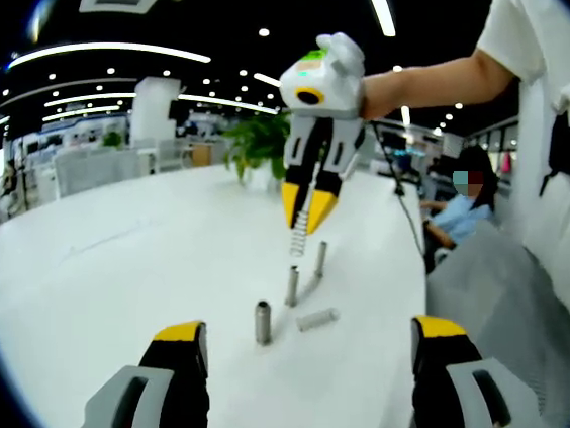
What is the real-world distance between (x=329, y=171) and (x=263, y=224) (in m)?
0.322

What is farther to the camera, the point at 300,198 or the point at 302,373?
the point at 300,198

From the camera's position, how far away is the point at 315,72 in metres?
0.156

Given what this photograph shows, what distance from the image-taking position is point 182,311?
22.8 centimetres

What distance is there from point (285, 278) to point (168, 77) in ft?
20.042

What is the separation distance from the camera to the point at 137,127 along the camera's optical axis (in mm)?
4062

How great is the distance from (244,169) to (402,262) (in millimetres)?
625

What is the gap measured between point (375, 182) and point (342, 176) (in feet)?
4.288

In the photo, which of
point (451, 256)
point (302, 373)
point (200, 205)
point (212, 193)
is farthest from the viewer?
point (212, 193)

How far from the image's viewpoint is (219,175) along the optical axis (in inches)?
40.48

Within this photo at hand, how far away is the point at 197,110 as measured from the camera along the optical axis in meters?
5.112

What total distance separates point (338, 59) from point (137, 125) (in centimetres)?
574.9

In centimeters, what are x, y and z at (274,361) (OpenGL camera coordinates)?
(-1.4, -14.8, -18.0)

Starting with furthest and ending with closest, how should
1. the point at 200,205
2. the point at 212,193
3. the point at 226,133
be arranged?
the point at 226,133 > the point at 212,193 > the point at 200,205

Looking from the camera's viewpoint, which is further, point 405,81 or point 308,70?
point 405,81

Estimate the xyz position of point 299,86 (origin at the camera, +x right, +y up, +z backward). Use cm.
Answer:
(1.1, 11.4, -16.8)

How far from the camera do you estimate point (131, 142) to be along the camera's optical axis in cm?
406.2

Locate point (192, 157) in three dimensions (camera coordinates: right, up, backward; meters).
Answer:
(-1.905, 1.159, -4.010)

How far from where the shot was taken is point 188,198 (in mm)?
647

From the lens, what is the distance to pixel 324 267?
0.359 meters

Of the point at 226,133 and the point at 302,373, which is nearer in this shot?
the point at 302,373

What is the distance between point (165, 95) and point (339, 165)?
5983 mm

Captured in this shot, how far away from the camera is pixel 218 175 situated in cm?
102.6
